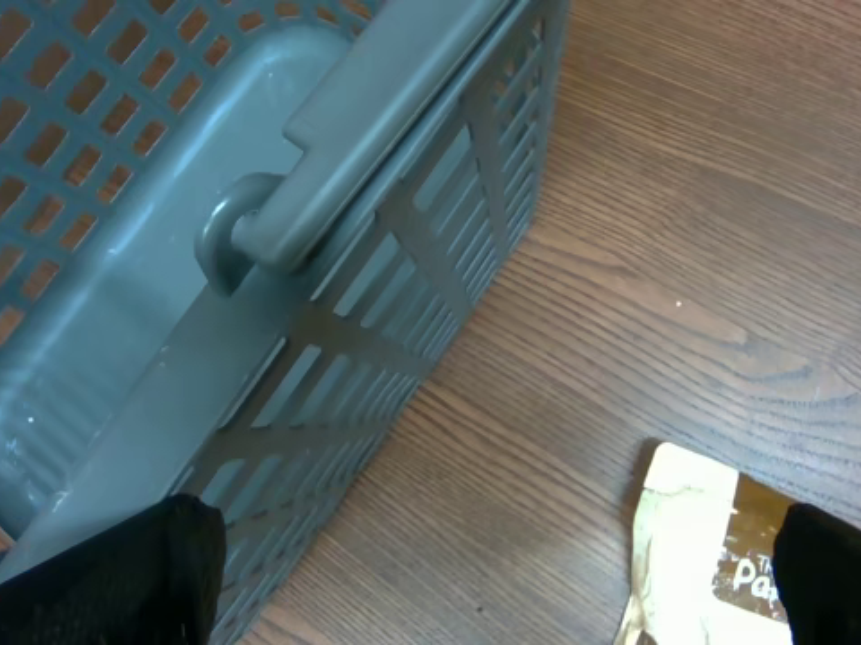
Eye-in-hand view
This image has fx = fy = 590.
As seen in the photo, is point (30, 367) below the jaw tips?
Nope.

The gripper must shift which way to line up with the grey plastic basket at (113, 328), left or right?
I'd say left.

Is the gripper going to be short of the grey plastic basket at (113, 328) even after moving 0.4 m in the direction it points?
nope

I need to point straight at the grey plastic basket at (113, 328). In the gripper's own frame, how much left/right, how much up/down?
Go 0.247 m to the left and 0.097 m down.

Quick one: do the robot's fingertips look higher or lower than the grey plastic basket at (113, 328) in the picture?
The robot's fingertips are lower in the picture.

